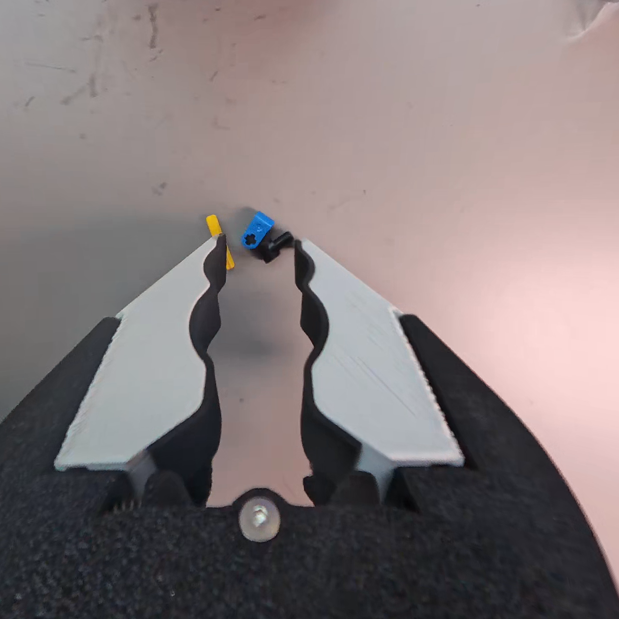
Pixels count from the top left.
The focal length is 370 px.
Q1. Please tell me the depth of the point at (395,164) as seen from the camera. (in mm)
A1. 151 millimetres

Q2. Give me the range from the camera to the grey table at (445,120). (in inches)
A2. 5.8 inches

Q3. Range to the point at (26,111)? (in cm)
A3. 13.5 centimetres

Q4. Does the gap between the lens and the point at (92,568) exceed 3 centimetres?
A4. yes

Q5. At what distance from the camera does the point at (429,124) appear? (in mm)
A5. 148 millimetres

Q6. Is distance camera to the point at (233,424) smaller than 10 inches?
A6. yes

